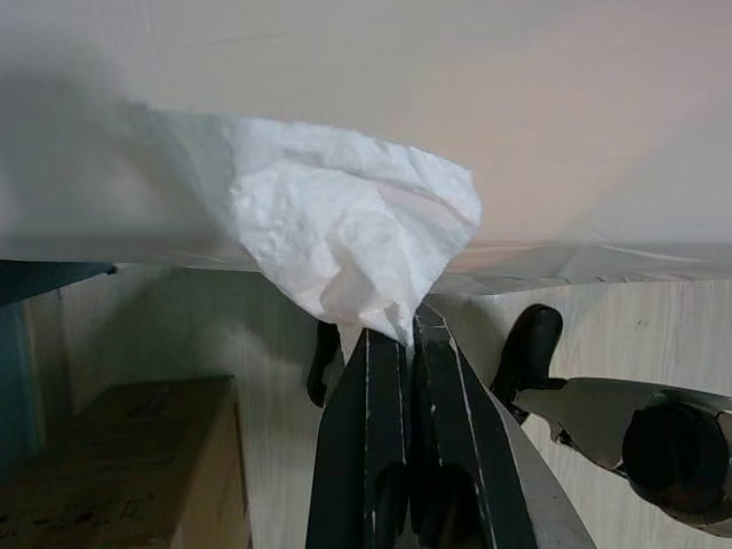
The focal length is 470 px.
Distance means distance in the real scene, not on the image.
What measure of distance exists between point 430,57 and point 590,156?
101mm

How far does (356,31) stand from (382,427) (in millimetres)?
235

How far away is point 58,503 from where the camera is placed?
16.57 inches

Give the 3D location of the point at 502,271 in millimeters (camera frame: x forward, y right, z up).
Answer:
(281, 81, 0)

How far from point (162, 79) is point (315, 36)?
0.084 metres

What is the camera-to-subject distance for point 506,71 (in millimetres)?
250

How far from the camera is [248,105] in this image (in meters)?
0.250

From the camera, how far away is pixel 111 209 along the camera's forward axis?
0.830 feet

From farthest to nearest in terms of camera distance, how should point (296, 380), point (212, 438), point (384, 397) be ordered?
point (296, 380) → point (212, 438) → point (384, 397)

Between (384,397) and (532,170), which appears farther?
(532,170)

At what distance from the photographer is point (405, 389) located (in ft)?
0.259

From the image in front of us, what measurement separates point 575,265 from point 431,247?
21.2cm

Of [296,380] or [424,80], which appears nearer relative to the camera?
[424,80]

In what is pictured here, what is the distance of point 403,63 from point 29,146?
203 mm

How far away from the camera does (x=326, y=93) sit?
0.250 m

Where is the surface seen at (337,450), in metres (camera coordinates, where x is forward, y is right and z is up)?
(0.067, -0.004, -0.026)

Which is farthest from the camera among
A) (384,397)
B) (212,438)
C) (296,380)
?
(296,380)

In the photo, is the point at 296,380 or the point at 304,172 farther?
the point at 296,380

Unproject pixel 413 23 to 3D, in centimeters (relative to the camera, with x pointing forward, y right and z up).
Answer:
(24.8, 2.4, 13.1)

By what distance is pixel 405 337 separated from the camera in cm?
8.4

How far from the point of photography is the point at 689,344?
0.715 metres

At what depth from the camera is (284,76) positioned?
0.249m

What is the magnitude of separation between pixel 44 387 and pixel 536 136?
698 mm
